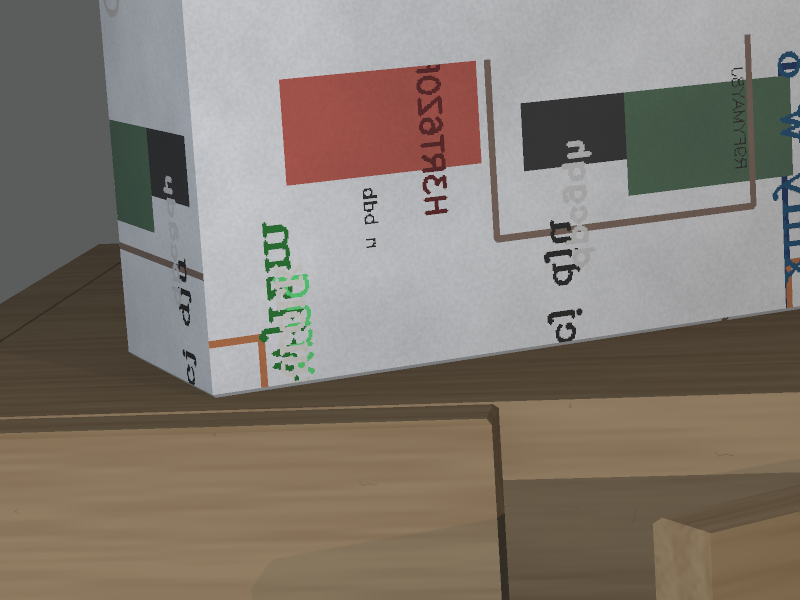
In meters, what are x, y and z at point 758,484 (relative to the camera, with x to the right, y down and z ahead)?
(0.103, 0.053, 0.666)

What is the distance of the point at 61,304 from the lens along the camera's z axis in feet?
1.91

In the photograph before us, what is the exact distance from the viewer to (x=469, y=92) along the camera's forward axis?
474 millimetres

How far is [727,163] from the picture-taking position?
50.2cm

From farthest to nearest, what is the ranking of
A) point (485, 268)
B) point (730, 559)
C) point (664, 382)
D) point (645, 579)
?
point (645, 579)
point (485, 268)
point (664, 382)
point (730, 559)

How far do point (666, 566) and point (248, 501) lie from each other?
0.353ft

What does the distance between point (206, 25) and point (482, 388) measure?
0.09 metres

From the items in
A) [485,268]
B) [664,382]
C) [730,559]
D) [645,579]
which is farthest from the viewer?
[645,579]

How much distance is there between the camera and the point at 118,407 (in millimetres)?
459

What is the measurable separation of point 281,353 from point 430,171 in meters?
0.05

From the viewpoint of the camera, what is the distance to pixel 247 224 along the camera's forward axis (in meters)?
0.46

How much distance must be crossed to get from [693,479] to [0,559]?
0.28 metres

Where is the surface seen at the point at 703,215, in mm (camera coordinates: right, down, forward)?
(66, -18, 501)

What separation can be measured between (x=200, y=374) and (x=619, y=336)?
0.09 m

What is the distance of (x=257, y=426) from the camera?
1.427 feet

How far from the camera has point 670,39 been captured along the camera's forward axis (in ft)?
1.61

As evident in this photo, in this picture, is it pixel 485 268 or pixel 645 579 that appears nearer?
pixel 485 268

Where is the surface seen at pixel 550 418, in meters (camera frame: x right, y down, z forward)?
(0.029, 0.023, 0.442)

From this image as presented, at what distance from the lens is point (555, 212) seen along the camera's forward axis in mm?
486

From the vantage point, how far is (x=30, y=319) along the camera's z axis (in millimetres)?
561

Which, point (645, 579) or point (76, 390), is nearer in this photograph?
point (76, 390)

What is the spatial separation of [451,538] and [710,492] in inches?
9.80
